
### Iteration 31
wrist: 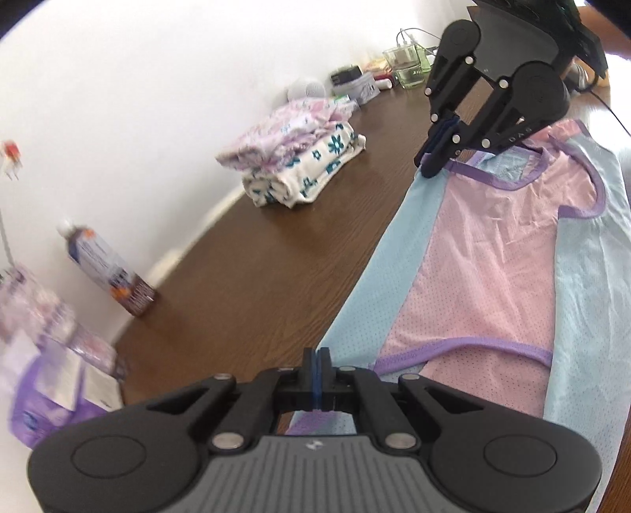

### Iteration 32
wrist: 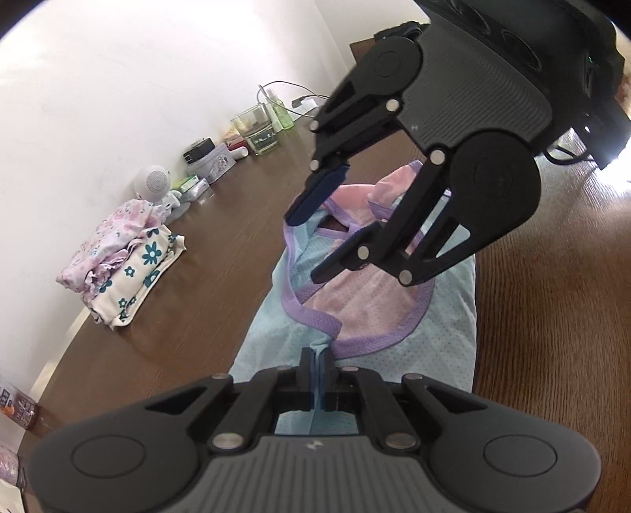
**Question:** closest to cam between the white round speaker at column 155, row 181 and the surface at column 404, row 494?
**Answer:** surface at column 404, row 494

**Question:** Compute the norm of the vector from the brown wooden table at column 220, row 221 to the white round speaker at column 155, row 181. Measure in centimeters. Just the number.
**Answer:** 23.4

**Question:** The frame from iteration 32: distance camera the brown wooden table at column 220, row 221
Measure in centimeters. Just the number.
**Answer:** 42.4

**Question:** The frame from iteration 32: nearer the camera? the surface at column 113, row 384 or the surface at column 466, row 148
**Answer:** surface at column 466, row 148

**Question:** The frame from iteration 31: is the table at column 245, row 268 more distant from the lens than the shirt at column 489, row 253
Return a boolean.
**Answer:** True

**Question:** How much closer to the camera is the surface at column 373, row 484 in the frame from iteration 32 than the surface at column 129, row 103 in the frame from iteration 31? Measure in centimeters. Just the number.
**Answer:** 32.4

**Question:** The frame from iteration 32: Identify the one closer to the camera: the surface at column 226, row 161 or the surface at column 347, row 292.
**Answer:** surface at column 347, row 292

